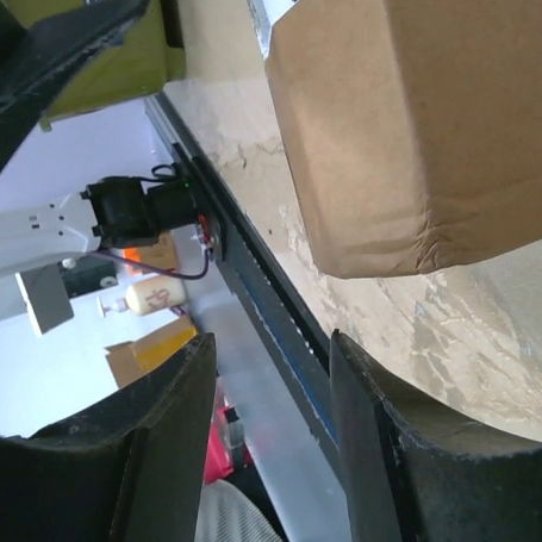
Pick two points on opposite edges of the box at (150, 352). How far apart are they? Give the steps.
Actual size ≈ 18.7 cm
Endpoints: (111, 369), (196, 334)
Size in pixels = √((196 - 111)² + (369 - 334)²) = 92 px
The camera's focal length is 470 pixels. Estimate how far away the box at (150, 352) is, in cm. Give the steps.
Depth = focal length × actual size / size in pixels = 470 × 18.7 / 92 = 95.5 cm
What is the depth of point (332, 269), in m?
0.15
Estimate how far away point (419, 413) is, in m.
0.08
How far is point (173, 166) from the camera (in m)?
0.68
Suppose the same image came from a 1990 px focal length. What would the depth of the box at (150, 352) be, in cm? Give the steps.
Depth = focal length × actual size / size in pixels = 1990 × 18.7 / 92 = 404.5 cm
